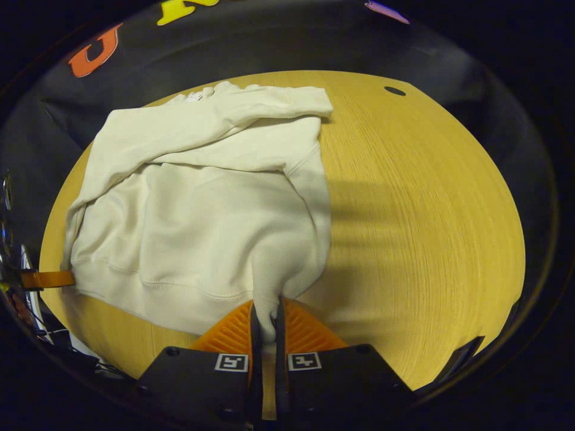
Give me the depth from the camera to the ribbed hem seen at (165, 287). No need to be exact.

Maybe 5 inches.

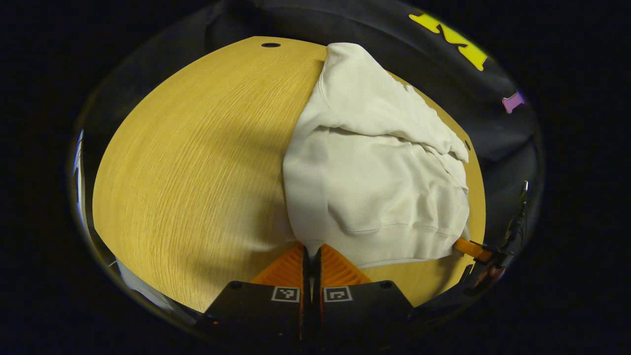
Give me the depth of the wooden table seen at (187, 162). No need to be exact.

Maybe 5 inches.

